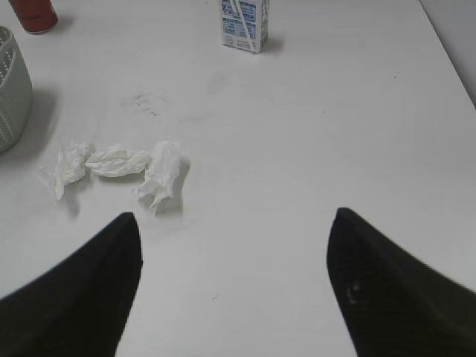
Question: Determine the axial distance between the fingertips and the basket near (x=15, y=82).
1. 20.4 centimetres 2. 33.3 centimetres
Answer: 2

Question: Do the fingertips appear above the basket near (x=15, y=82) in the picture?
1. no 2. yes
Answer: 1

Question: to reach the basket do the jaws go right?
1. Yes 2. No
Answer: 2

